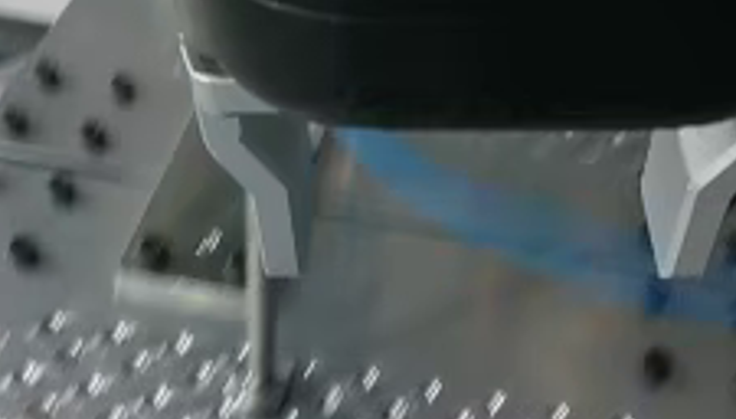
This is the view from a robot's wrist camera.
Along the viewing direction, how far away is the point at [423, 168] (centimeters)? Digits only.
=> 38.6
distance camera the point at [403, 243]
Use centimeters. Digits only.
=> 35.6
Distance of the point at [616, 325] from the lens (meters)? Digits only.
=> 0.337
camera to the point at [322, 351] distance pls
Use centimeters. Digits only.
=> 32.1
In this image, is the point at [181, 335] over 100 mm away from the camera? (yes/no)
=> yes
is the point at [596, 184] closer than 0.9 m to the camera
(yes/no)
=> yes
